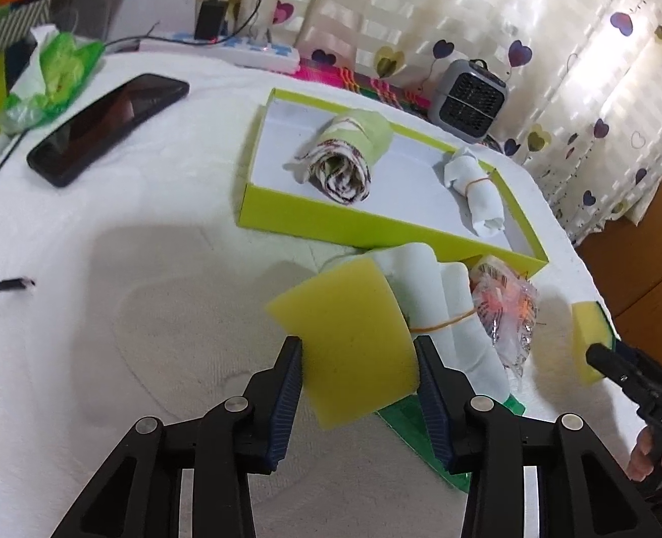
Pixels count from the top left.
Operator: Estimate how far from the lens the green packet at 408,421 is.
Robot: 151 millimeters
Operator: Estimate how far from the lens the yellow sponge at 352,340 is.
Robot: 111 millimeters
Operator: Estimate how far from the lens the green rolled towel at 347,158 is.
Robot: 204 millimeters
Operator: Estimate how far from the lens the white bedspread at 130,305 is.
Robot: 140 millimeters
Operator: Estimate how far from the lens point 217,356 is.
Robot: 144 millimeters
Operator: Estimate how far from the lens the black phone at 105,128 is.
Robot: 186 millimeters
